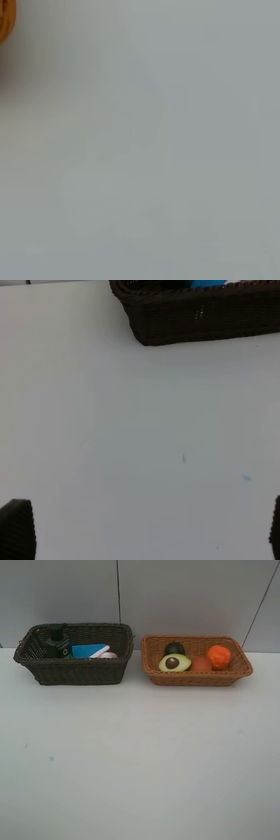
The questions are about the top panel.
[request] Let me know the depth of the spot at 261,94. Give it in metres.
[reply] 0.567 m or so.
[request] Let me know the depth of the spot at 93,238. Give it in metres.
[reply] 0.466 m or so.
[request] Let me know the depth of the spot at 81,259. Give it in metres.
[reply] 0.454 m or so.
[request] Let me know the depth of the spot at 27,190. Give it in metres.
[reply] 0.488 m or so.
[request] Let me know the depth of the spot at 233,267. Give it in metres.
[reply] 0.458 m or so.
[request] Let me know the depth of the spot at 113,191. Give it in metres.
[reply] 0.493 m or so.
